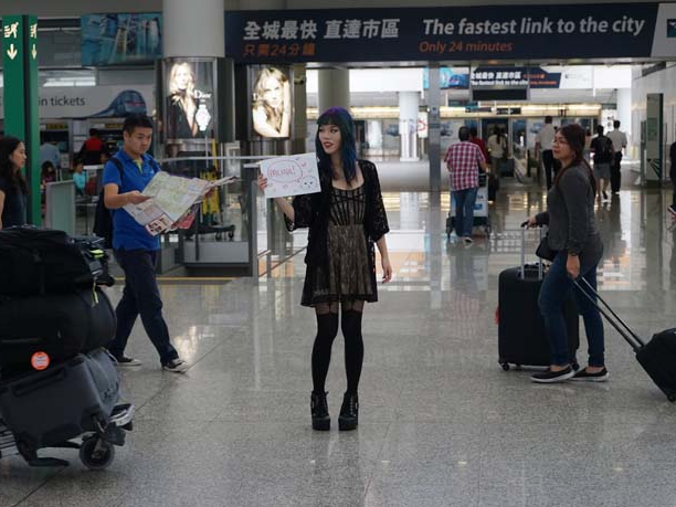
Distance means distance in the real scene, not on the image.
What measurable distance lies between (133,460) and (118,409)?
25 centimetres

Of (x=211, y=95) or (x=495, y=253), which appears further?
(x=211, y=95)

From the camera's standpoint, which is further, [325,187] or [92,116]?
[92,116]

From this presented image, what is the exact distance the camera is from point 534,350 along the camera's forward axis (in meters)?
7.54

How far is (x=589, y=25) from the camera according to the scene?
24672 millimetres

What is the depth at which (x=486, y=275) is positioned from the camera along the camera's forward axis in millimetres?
12836

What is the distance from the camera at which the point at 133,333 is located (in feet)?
30.6

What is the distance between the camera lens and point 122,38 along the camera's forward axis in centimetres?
2575

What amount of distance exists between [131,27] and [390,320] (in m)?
17.3

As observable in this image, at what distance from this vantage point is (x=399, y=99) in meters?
52.3

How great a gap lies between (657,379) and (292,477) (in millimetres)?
2414

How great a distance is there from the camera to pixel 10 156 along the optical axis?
7.89 m

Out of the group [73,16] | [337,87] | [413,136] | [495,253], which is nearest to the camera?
[495,253]

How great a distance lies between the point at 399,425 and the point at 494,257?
8606 mm

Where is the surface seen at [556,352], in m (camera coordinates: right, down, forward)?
(1.29, 0.59, 7.25)

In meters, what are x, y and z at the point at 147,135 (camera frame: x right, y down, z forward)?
(-1.15, -0.71, 7.36)

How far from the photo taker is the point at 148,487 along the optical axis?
5270mm

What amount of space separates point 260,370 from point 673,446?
290 cm

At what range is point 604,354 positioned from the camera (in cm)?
811

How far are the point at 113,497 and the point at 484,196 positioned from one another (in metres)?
13.1

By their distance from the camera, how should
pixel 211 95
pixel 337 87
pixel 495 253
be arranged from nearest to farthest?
pixel 495 253 → pixel 211 95 → pixel 337 87

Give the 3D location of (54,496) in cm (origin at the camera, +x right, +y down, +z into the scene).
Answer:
(-120, 103, 517)

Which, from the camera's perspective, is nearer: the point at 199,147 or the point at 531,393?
the point at 531,393
